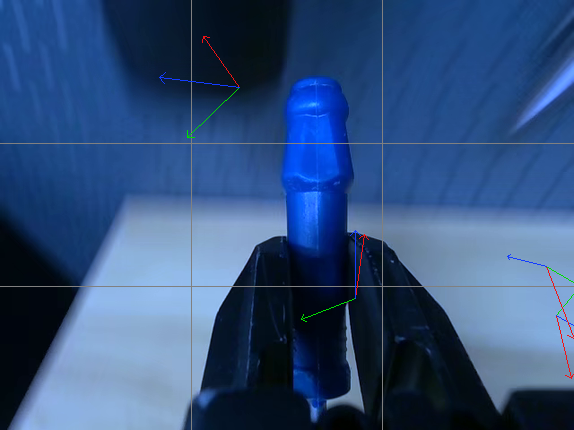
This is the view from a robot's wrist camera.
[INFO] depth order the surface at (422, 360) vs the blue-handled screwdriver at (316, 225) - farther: the blue-handled screwdriver at (316, 225)
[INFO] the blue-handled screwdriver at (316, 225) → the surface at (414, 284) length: 1in
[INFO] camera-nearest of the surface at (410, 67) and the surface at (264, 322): the surface at (264, 322)
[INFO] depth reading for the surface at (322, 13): 7in
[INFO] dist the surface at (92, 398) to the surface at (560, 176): 14in
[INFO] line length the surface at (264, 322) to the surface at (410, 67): 8in
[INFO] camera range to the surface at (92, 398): 10in
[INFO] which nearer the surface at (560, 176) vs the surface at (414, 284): the surface at (414, 284)
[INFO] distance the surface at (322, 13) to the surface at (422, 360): 7in
